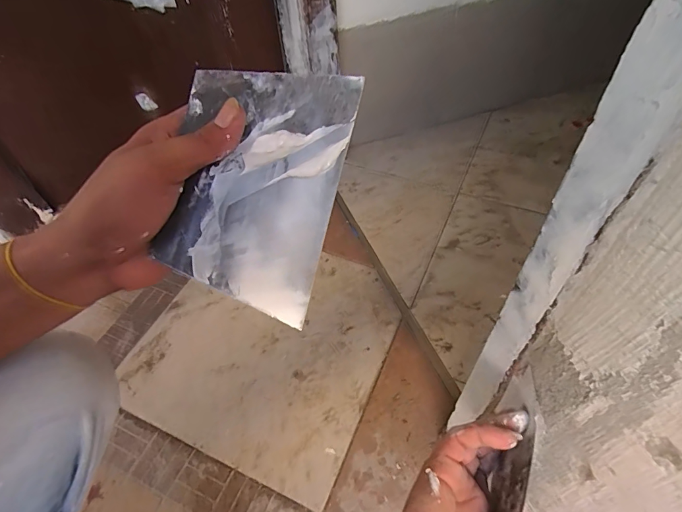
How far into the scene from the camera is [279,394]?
625mm

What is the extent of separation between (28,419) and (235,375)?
1.285ft

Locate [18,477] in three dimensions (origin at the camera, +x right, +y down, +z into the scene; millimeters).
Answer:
(-206, 141, 258)

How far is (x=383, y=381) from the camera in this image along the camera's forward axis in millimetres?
627

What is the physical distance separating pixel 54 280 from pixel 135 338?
524 millimetres

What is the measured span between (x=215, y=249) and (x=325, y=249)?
55.4 centimetres

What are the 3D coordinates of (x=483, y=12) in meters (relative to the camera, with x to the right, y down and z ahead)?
(0.282, -0.481, 0.801)

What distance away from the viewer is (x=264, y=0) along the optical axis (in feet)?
2.072

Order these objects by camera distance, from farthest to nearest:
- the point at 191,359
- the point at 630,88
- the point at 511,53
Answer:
the point at 511,53
the point at 191,359
the point at 630,88

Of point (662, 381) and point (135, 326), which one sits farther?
point (135, 326)

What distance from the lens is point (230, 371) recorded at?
651 millimetres

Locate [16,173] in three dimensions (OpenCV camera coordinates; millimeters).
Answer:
(-614, -155, 766)

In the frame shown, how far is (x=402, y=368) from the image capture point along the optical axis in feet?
2.108

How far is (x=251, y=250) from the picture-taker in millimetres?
239

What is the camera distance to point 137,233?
0.217 meters

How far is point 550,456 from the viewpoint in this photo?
28.3cm

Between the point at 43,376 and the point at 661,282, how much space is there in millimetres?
360

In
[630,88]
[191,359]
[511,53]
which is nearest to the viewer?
[630,88]

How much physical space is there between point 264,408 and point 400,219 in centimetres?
42.1

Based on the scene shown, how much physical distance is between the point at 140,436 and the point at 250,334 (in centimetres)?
21.4

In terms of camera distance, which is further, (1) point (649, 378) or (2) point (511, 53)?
(2) point (511, 53)

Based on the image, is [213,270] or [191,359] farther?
[191,359]

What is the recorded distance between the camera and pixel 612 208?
186mm
